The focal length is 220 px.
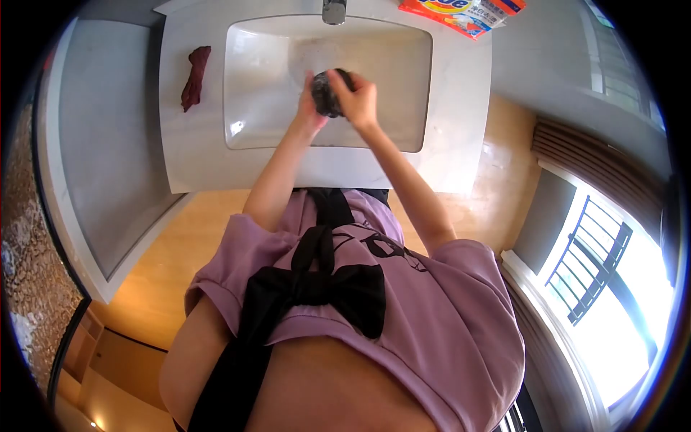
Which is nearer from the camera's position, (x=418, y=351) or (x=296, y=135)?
(x=418, y=351)

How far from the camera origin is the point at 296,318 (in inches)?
6.85

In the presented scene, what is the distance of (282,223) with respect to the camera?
403 mm

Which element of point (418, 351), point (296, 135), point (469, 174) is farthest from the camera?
point (469, 174)

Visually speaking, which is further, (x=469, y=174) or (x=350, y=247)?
(x=469, y=174)

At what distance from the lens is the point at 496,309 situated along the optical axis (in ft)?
0.598

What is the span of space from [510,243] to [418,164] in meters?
1.991

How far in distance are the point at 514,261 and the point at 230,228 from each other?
7.603ft

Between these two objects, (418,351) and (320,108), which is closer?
(418,351)

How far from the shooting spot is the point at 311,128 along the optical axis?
0.367 metres

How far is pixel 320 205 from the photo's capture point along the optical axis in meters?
0.423

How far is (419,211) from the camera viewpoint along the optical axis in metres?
0.342

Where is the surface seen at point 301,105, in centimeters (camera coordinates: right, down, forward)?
(-6.8, -22.6, 35.4)

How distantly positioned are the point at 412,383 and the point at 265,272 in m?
0.153

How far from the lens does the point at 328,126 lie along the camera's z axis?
19.63 inches

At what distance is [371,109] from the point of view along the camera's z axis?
0.314 m

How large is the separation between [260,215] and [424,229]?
0.265 meters

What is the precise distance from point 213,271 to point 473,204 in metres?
1.729

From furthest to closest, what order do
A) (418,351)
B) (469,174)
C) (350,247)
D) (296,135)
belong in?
(469,174)
(296,135)
(350,247)
(418,351)

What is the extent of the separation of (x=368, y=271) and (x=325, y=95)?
314 mm

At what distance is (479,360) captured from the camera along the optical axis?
150 millimetres

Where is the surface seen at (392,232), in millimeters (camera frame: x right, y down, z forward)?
(112, 4, 456)

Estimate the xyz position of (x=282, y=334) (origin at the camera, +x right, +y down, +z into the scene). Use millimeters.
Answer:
(-45, 84, 160)
